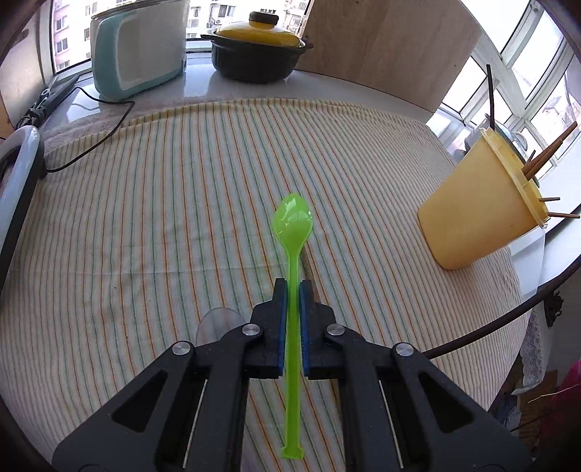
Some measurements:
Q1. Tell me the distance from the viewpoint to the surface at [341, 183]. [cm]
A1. 23.0

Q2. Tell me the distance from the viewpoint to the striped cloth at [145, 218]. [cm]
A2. 15.1

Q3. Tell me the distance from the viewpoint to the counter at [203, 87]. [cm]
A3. 27.0

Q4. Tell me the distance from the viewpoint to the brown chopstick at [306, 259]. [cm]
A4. 17.5

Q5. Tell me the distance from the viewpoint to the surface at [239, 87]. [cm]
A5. 29.2

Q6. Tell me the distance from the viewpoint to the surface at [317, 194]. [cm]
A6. 21.2

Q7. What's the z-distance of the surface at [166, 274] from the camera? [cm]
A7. 13.7

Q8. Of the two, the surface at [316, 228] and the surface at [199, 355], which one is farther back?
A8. surface at [316, 228]

